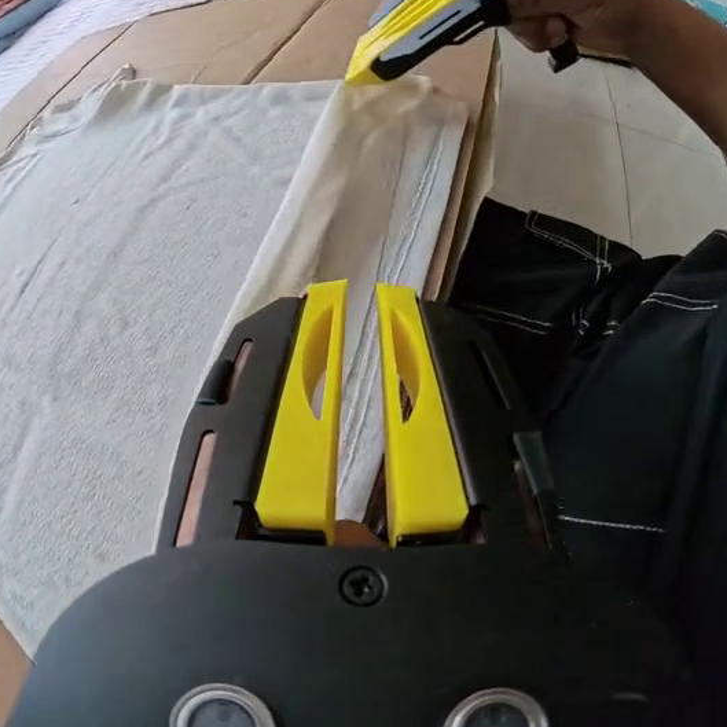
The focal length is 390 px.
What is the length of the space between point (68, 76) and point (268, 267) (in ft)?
2.932

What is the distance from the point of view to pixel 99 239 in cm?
34.6

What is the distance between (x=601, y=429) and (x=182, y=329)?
32.9 centimetres

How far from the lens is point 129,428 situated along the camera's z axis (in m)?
0.275

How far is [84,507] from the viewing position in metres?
0.256

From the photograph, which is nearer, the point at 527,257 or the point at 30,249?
the point at 527,257

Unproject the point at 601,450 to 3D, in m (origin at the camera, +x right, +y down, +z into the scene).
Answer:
(0.163, 0.066, 0.240)

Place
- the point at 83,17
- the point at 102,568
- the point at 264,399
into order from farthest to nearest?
the point at 83,17, the point at 102,568, the point at 264,399

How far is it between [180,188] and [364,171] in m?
0.199

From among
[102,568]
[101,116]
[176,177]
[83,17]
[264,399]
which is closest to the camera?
[264,399]

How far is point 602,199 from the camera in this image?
1095 mm

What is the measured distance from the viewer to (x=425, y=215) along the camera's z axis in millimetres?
294

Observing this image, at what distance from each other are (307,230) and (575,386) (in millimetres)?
252

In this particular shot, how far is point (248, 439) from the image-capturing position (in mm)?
78

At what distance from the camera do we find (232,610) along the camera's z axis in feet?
0.164

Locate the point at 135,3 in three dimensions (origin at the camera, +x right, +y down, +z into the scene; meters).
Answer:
(-0.754, -1.121, 0.748)

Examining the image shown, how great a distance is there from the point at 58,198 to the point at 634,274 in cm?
68.1

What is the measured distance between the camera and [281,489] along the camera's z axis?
71 mm

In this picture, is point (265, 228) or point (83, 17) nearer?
point (265, 228)

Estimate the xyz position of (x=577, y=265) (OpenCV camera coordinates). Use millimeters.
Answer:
(190, -79, 304)

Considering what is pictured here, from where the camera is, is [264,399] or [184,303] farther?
[184,303]

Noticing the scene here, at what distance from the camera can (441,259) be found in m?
0.284

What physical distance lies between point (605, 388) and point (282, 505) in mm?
270
